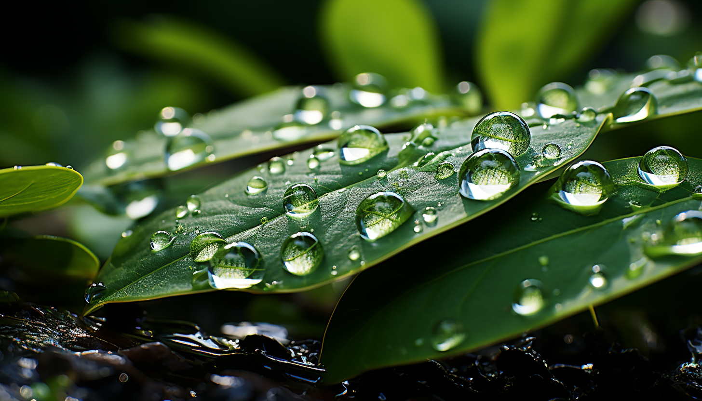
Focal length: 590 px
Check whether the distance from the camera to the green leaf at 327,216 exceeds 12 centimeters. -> Nope
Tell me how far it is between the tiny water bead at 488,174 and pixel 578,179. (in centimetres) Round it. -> 1 centimeter
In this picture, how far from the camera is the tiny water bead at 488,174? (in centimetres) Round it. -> 5 centimeters
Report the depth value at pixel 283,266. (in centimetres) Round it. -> 5 centimeters
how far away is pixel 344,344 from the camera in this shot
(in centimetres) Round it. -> 5 centimeters
